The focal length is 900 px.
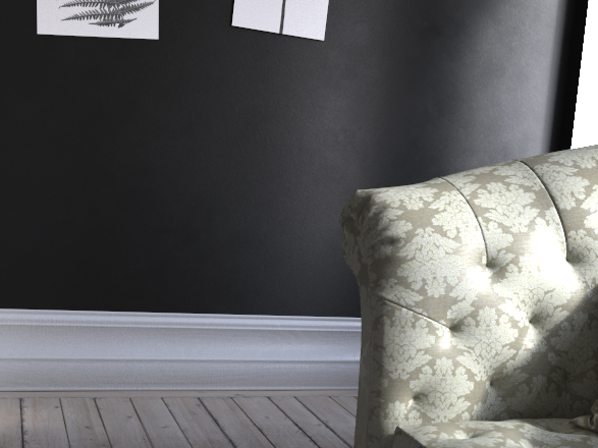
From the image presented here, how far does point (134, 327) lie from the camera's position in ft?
12.3

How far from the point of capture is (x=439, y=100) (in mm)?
4099

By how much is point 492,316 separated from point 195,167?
195cm

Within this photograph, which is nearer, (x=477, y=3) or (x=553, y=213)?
(x=553, y=213)

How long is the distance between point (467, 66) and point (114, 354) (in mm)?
2010

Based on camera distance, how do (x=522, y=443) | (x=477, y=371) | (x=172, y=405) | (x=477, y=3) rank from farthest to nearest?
1. (x=477, y=3)
2. (x=172, y=405)
3. (x=477, y=371)
4. (x=522, y=443)

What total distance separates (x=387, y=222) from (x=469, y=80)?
217 centimetres

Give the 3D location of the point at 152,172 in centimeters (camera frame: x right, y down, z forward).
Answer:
(-60, -21, 373)

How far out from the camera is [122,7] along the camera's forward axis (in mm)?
3644

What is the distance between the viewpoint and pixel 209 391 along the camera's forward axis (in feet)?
12.5

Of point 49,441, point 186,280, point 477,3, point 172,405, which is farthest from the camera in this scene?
point 477,3

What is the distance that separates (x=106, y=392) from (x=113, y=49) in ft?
4.53

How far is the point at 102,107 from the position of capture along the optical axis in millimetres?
3653

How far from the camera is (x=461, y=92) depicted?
4.13 meters

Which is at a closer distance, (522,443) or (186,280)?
(522,443)

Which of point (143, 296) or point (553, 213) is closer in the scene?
point (553, 213)

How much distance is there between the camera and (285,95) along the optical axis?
3878 millimetres

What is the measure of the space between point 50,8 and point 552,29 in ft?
7.34

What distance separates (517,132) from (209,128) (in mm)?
1455

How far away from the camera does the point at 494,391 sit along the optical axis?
2.14 meters

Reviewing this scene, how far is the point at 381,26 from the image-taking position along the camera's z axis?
3.98 metres

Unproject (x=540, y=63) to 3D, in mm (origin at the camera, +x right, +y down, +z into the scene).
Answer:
(1121, -742, 4237)

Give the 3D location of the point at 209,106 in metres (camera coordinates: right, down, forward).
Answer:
(-0.37, -0.48, 3.78)
